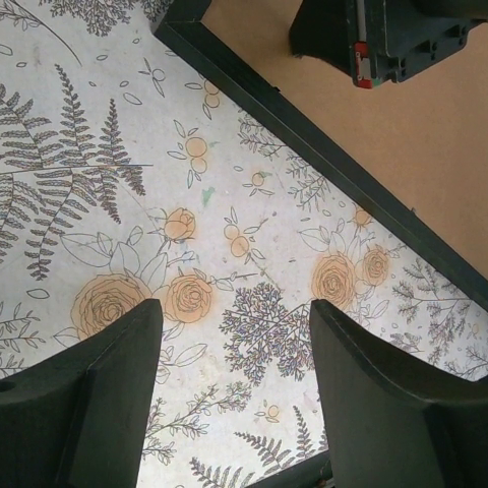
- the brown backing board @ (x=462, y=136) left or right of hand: right
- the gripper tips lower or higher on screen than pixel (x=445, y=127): lower
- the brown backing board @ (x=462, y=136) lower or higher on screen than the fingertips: higher
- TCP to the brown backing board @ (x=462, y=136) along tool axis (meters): 0.224
